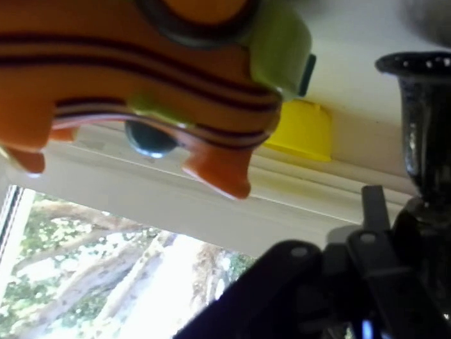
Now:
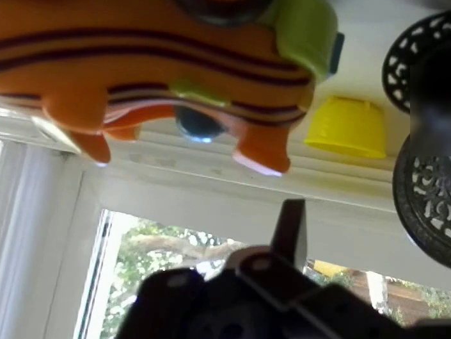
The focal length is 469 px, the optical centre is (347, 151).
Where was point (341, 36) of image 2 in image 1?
[313, 57]
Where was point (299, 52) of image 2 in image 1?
[272, 77]
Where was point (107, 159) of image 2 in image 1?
[40, 170]
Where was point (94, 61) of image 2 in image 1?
[43, 71]
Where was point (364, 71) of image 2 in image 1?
[321, 79]
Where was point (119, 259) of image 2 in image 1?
[26, 238]
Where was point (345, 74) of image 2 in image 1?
hidden
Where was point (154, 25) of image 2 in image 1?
[116, 35]
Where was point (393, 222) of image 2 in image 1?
[326, 223]
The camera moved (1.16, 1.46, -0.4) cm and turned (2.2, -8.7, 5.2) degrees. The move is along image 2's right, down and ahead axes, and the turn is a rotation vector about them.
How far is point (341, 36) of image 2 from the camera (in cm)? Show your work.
Same point in image 1: (313, 57)
Lens distortion: small
With the camera's turn undone = (313, 57) rotated by (-2.2, 8.7, -5.2) degrees = (377, 76)
Shift in y = 76 - 36 = 40 px
Pixels from centre = 76 - 151 = -75 px
Depth = (focal length · move down - pixels from centre · move ahead) / shift = (469 · 1.46 - (-75) · (-0.4)) / 40 = (684.74 - 30) / 40 = 654.74 / 40 = 16.4 cm
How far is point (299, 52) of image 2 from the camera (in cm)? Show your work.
Same point in image 1: (272, 77)
Lens distortion: small
With the camera's turn undone = (272, 77) rotated by (-2.2, 8.7, -5.2) degrees = (339, 100)
Shift in y = 100 - 52 = 48 px
Pixels from centre = 100 - 151 = -51 px
Depth = (focal length · move down - pixels from centre · move ahead) / shift = (469 · 1.46 - (-51) · (-0.4)) / 48 = (684.74 - 20.4) / 48 = 664.34 / 48 = 13.8 cm
